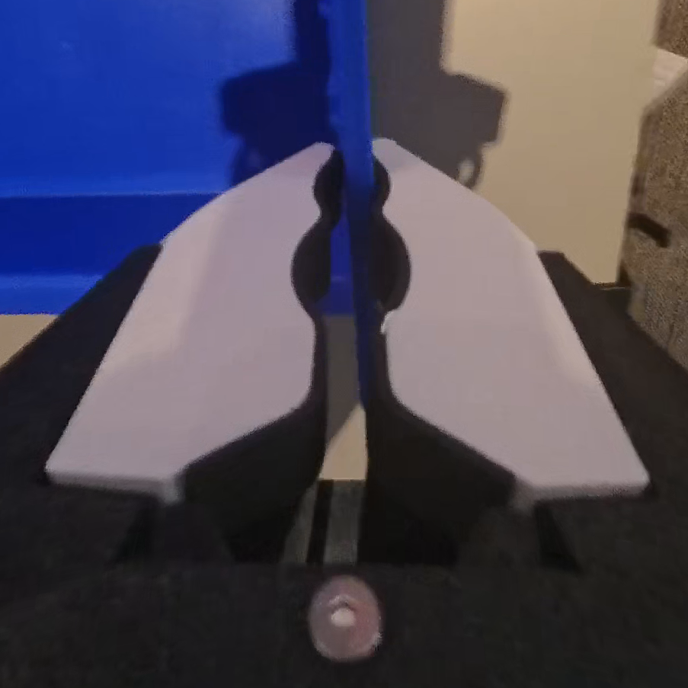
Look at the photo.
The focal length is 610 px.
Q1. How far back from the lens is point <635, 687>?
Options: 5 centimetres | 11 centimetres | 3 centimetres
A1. 5 centimetres

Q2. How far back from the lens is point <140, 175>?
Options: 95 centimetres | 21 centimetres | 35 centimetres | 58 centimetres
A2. 21 centimetres

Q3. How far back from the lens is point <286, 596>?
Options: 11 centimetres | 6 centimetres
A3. 6 centimetres

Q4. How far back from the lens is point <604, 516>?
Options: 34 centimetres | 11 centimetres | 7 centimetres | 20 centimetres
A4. 7 centimetres

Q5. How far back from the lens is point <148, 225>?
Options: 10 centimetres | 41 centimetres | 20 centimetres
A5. 20 centimetres

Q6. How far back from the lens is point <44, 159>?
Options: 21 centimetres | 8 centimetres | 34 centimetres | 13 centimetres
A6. 21 centimetres

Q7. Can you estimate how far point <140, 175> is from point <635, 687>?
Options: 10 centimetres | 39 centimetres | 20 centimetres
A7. 20 centimetres

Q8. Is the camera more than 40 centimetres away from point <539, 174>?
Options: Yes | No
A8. No

